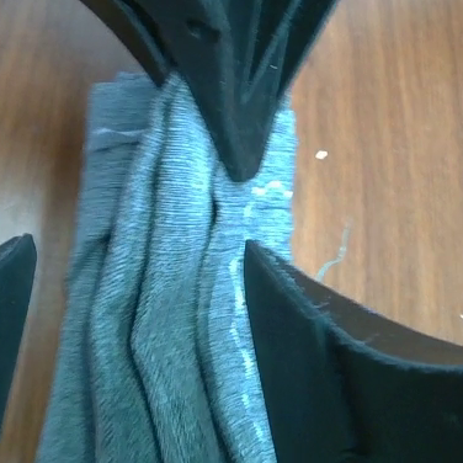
Q: Quick one: lateral offset from the jaws to the cloth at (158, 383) in cm?
A: 0.6 cm right.
Q: What's the distance to the cloth from the camera position in cm?
A: 13.6 cm.
